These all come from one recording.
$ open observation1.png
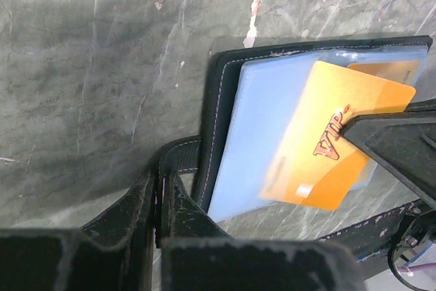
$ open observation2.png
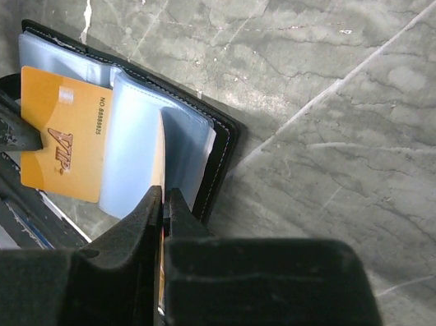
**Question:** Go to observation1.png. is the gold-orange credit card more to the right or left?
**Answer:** Right.

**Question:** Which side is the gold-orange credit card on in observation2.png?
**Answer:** Left.

